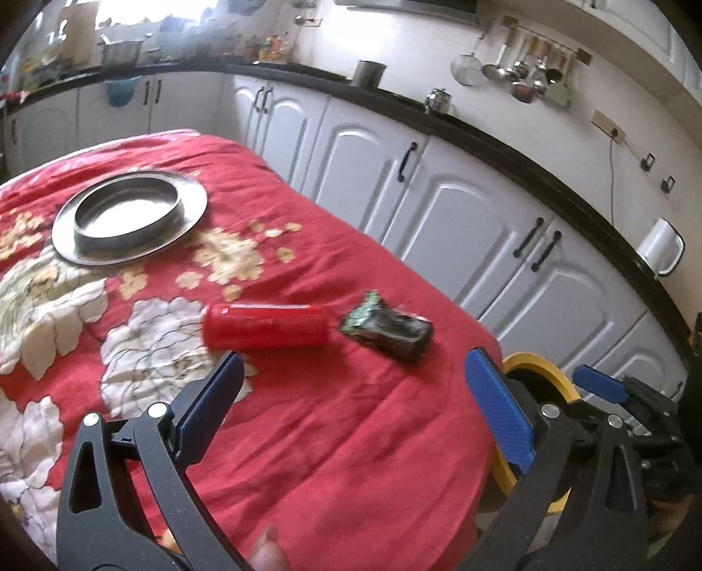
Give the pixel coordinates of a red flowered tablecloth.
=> column 334, row 432
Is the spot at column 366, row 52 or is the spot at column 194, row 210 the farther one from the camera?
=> The spot at column 366, row 52
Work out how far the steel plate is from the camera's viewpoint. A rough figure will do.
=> 23 centimetres
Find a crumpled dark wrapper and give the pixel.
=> column 389, row 330
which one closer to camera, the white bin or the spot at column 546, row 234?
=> I don't see the white bin anywhere in the frame.
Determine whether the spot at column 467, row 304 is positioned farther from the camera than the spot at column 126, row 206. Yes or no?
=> Yes
